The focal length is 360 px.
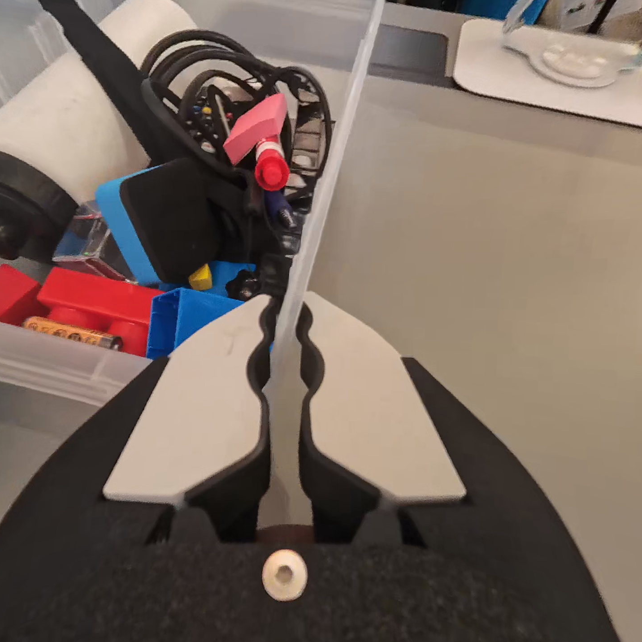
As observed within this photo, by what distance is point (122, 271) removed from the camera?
175 mm

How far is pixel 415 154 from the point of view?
0.310 m

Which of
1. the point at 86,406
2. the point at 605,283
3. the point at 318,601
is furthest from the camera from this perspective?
the point at 605,283

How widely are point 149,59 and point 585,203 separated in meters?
0.323

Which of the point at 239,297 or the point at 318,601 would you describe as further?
the point at 239,297

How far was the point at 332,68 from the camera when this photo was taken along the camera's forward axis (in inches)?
11.53

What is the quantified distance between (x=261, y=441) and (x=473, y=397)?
0.162 meters

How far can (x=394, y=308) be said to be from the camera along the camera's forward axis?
227 mm

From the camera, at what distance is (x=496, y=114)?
35.1 cm

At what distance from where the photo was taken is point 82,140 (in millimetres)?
181

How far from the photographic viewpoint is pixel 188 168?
167mm

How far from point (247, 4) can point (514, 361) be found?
306mm

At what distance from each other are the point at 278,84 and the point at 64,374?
0.221 meters

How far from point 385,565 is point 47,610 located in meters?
0.044

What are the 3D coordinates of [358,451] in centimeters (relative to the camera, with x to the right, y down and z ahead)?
(0.7, 2.6, 7.1)

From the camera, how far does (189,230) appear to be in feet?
0.557

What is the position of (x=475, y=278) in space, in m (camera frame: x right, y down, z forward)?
(0.099, -0.027, 0.246)

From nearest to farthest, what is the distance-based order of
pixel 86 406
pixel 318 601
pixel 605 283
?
pixel 318 601
pixel 86 406
pixel 605 283

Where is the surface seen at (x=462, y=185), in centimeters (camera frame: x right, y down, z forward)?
(10.8, -10.5, 29.4)

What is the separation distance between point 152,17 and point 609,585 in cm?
40.2

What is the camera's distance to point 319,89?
0.222m

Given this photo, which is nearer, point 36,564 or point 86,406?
point 36,564

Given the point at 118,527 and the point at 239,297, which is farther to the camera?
the point at 239,297
